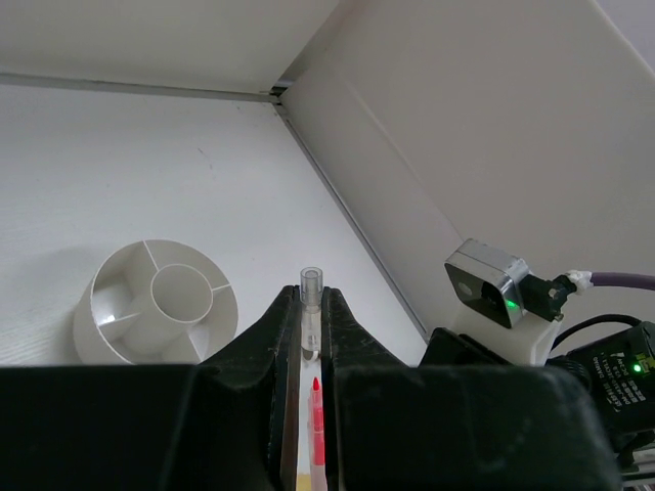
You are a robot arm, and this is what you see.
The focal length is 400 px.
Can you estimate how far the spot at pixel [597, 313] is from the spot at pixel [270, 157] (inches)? 26.0 in.
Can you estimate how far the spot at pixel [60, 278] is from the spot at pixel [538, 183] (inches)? 28.8 in.
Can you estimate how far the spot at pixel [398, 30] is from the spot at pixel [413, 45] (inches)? 1.8 in.
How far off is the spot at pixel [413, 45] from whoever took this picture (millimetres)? 772 mm.
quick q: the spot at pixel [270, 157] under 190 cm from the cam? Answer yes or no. Yes.
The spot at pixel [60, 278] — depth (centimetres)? 42.6 cm.
